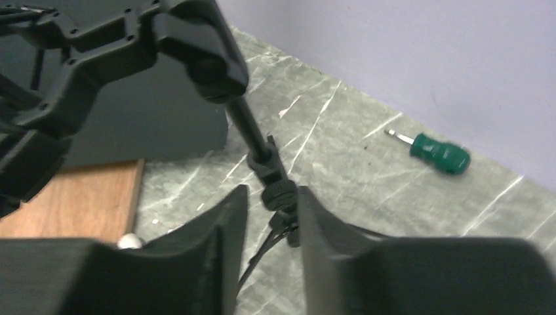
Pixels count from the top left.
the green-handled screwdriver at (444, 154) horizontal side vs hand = right
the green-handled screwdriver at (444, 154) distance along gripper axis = 0.119 metres
